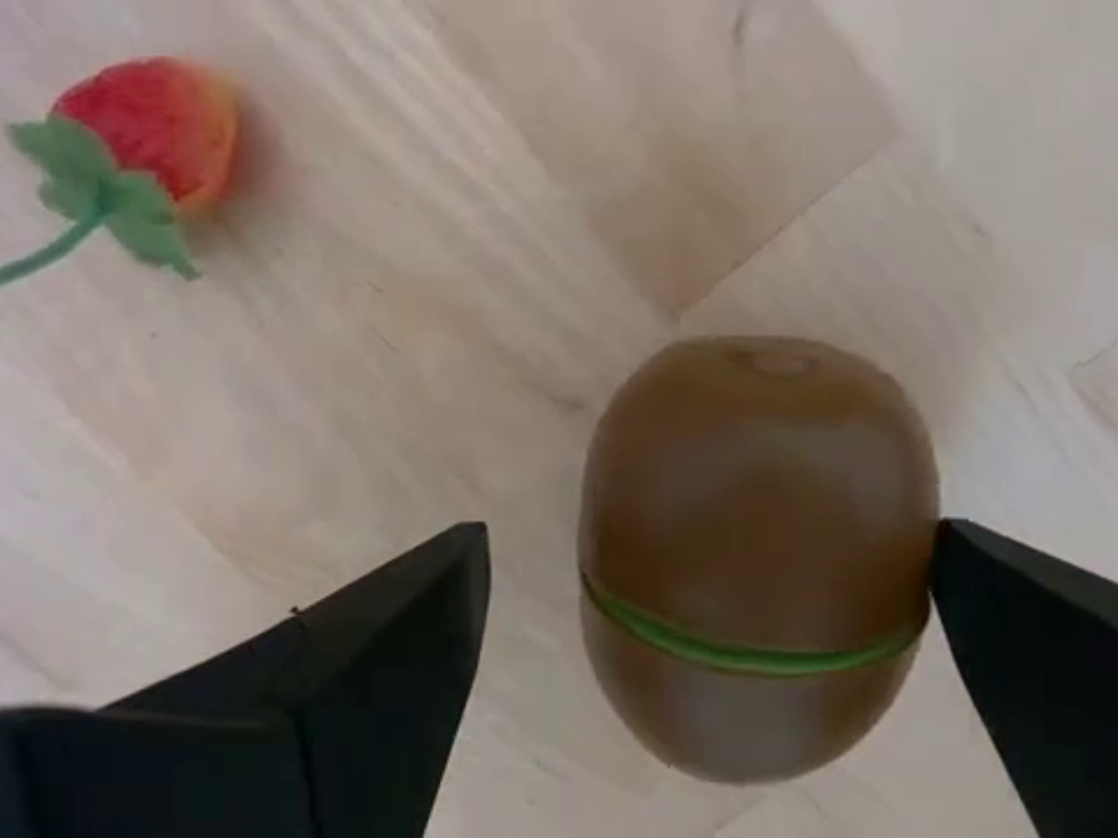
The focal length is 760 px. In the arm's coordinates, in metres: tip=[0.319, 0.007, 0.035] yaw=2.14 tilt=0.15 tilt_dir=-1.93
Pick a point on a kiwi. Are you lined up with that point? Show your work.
Kiwi: pixel (755, 578)
Where the gripper would land: (714, 554)
Gap right in the image: about 0.005 m
Gap up in the image: about -0.001 m
Image right, in the arm's axes = (cos(yaw), sin(yaw)) = (cos(2.14), sin(2.14)) = (-0.539, 0.842)
Image up, in the arm's axes = (-sin(yaw), cos(yaw)) = (-0.842, -0.539)
Move = gap right * image right + gap up * image up = 0.005 * (-0.539, 0.842) + (-0.001) * (-0.842, -0.539) = (-0.002, 0.005) m
New position = tip + move = (0.319, 0.007) + (-0.002, 0.005) = (0.317, 0.012) m
Distance to move = sqrt((-0.002)^2 + 0.005^2) = 0.005 m
Lined up (within 0.02 m)? 0.005 < 0.02, so yes
